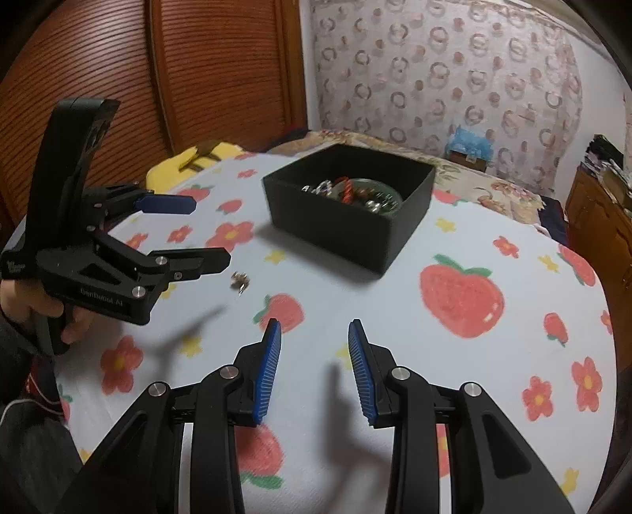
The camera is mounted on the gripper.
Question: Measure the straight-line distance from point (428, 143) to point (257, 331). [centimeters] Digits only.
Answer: 208

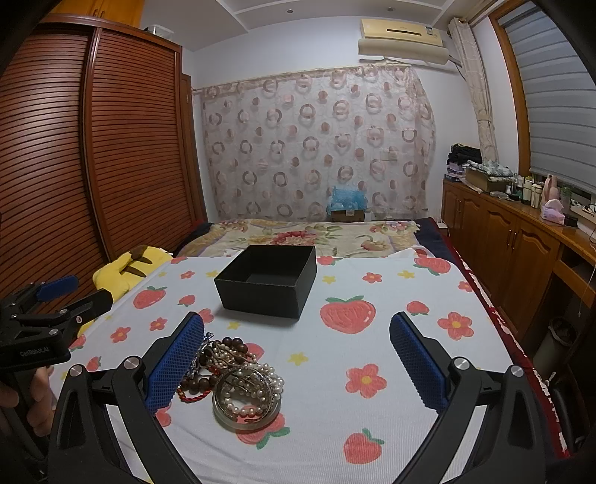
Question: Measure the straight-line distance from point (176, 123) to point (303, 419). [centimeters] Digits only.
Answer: 154

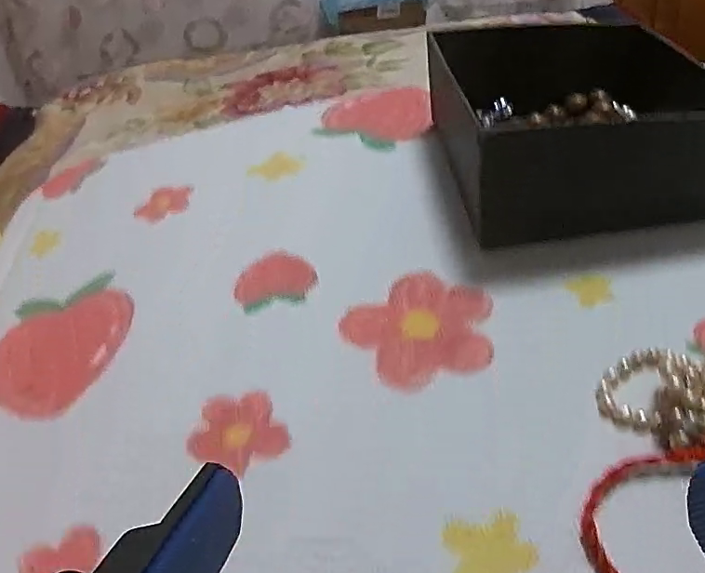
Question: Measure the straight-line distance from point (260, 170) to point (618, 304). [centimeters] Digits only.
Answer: 20

